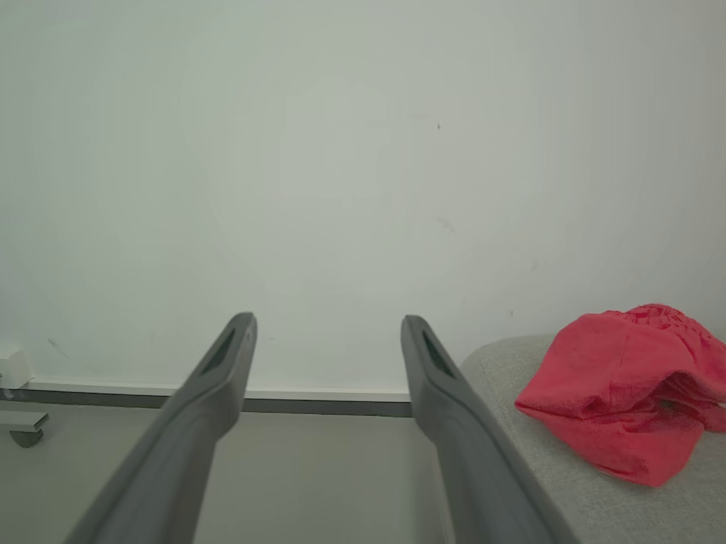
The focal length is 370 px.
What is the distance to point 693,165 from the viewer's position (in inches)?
24.88

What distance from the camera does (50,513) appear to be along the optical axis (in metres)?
0.58

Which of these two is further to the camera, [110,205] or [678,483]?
[110,205]

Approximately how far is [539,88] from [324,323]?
0.55 meters

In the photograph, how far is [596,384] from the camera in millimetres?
288

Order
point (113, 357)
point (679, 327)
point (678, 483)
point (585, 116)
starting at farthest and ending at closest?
point (113, 357)
point (585, 116)
point (679, 327)
point (678, 483)

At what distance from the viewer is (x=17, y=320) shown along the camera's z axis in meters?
0.80

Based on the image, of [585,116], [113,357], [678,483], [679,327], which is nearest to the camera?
[678,483]

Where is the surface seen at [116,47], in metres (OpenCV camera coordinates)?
(-0.415, -0.380, 0.609)

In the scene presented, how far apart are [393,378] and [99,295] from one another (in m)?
0.67

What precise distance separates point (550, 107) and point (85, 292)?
37.93 inches

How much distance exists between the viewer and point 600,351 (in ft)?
1.04

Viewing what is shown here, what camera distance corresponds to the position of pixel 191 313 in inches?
30.19

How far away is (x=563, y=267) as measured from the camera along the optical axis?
0.70 m

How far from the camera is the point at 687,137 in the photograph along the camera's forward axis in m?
0.62

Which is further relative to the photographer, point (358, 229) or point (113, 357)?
point (113, 357)

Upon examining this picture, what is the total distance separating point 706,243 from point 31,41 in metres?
1.23

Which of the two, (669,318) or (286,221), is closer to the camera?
(669,318)

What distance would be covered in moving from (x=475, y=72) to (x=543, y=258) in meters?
0.33

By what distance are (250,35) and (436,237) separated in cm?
45.1

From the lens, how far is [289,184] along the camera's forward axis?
2.207ft

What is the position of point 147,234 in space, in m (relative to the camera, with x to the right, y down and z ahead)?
(-0.430, -0.076, 0.714)

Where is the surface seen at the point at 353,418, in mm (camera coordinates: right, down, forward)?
(-22, 334, 818)
